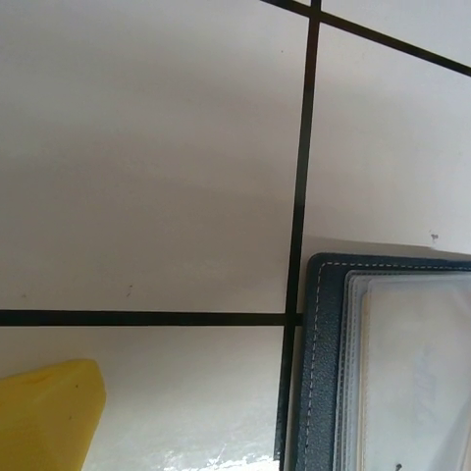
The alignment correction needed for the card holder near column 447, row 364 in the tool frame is 55 millimeters right and 29 millimeters down.
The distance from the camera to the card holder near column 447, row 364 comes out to 137 millimeters.
